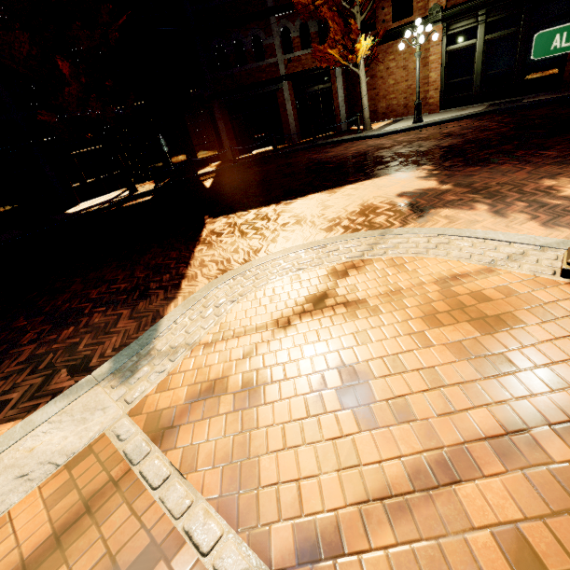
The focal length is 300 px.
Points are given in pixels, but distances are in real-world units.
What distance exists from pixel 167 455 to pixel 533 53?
13.2 feet

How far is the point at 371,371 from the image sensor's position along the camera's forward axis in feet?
7.85

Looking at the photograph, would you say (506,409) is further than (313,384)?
No

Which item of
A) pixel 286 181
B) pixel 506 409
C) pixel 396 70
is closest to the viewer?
pixel 506 409

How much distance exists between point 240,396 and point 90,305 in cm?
379

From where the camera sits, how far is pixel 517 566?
136 centimetres

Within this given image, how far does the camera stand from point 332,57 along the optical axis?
13229 mm

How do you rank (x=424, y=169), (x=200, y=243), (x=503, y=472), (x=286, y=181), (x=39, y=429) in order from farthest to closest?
(x=286, y=181) > (x=424, y=169) > (x=200, y=243) > (x=39, y=429) > (x=503, y=472)

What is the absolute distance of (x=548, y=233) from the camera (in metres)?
3.78

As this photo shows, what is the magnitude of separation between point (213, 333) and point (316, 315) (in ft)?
3.93

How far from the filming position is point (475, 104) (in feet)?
45.8

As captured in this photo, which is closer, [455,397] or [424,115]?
[455,397]

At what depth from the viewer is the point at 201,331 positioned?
3442mm

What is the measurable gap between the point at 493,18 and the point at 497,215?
1374 centimetres

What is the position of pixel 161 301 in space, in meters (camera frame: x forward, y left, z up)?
(4.47, 1.86, -0.25)

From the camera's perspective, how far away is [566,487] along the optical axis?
1.55m

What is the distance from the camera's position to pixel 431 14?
1303 centimetres

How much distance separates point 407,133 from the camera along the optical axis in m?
12.5

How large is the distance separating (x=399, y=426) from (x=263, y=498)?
961 millimetres

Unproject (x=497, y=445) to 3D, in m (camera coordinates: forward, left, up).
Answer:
(1.77, -1.24, -0.94)

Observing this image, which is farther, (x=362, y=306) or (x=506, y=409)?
(x=362, y=306)

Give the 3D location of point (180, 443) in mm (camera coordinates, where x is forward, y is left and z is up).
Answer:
(2223, 779, -1177)

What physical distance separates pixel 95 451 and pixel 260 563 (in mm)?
1584
